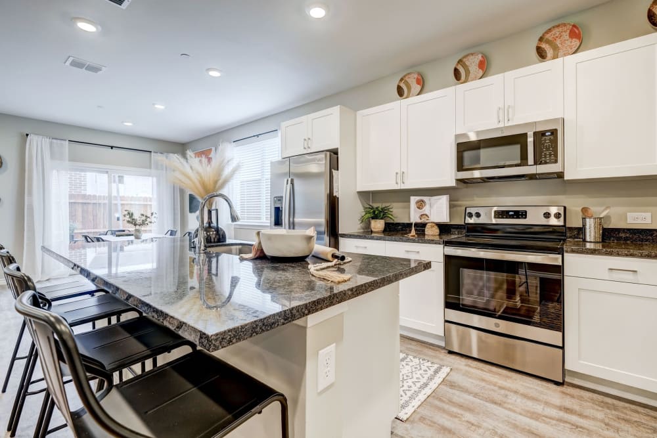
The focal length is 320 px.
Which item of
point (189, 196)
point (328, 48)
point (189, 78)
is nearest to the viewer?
point (328, 48)

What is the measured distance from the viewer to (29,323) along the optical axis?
867mm

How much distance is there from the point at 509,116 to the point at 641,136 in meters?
0.80

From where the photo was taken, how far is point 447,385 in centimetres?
207

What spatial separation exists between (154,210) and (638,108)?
6985mm

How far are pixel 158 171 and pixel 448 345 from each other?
6092 mm

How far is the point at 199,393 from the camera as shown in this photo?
0.88 metres

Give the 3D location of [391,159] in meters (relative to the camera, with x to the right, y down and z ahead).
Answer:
(0.64, -0.60, 3.23)

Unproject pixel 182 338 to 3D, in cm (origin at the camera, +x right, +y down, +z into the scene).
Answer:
(-58, 47, 126)

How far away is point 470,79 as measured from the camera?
2.92 meters

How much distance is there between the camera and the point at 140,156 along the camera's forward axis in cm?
623

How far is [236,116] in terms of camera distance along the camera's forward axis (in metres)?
5.00

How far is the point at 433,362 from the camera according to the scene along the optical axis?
238 cm

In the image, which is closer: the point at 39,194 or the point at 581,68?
the point at 581,68

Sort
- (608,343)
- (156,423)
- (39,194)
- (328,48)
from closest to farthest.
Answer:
1. (156,423)
2. (608,343)
3. (328,48)
4. (39,194)

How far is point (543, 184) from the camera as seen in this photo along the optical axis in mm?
2609

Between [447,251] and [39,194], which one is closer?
[447,251]

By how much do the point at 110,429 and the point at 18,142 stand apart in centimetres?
634

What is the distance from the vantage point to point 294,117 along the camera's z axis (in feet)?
15.0

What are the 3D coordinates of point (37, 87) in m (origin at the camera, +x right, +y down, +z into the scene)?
(-3.47, -1.57, 3.78)

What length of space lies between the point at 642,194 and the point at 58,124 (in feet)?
24.5

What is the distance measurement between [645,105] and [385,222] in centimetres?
223

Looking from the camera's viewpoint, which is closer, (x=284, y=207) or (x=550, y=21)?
(x=550, y=21)
